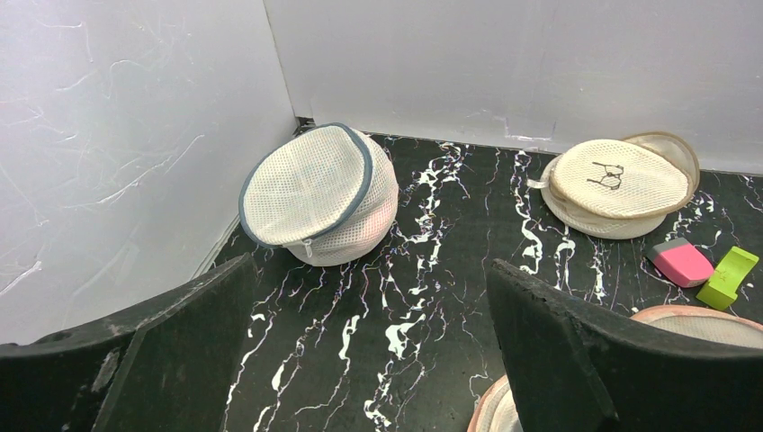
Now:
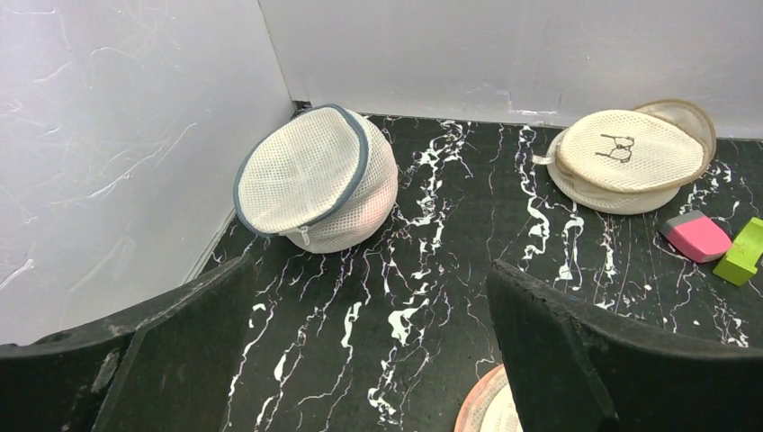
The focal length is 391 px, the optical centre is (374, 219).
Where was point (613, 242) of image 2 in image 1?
[602, 265]
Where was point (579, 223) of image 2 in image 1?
[571, 246]
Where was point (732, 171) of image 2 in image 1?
[715, 202]
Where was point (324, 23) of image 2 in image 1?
[331, 45]
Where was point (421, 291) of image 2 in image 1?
[418, 306]
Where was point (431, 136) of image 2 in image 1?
[430, 157]
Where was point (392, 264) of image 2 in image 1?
[390, 279]
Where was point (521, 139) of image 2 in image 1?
[516, 164]
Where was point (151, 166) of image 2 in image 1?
[159, 174]
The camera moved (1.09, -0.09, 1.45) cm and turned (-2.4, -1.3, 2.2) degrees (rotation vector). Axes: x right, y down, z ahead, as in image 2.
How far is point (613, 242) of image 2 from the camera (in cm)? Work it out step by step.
In image 1: (602, 265)
Lens distortion: small
Corrected for the turn = (602, 265) rotated by (2.4, 1.3, -2.2) degrees = (615, 240)
Shift in x = 615 - 613 = 2 px, too small to triangulate
Estimated depth ~ 43.8 cm
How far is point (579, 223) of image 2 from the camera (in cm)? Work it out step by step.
In image 1: (571, 246)
Lens distortion: small
Corrected for the turn = (571, 246) rotated by (2.4, 1.3, -2.2) degrees = (583, 222)
Shift in x = 583 - 579 = 4 px, too small to triangulate
Estimated depth ~ 46.0 cm
